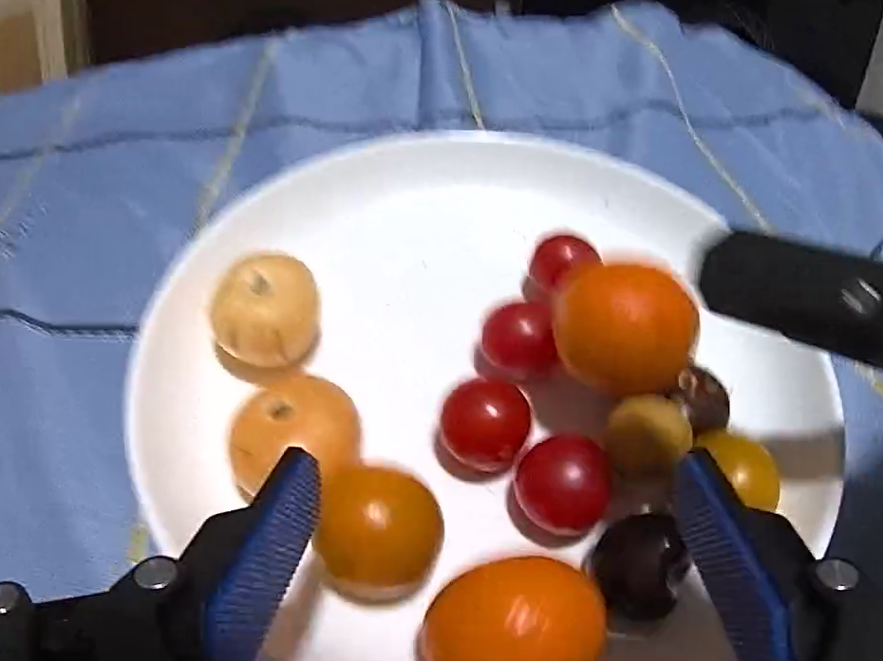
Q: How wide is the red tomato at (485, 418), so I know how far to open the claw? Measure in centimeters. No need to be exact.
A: about 3 centimeters
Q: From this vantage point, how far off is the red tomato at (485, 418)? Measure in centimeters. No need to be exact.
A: about 18 centimeters
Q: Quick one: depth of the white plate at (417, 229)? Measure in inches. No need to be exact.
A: about 10 inches
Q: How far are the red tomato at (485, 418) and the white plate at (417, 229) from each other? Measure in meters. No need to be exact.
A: about 0.12 meters
